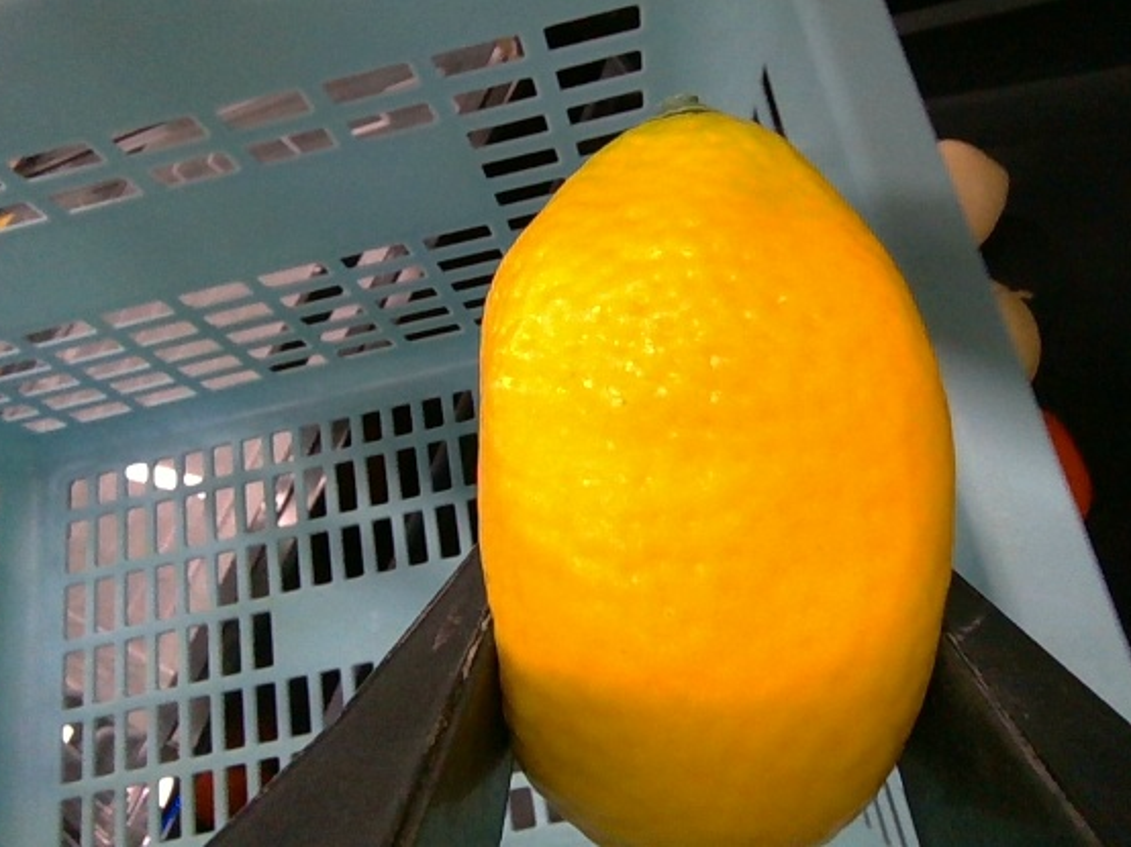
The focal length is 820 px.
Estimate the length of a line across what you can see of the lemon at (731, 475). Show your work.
Physical size ≈ 4.4 cm
Endpoints: (478, 475), (954, 475)
Apparent size = 954 − 478 = 476 px
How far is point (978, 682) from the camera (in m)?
0.069
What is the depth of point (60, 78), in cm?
19.6
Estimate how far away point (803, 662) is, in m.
0.066
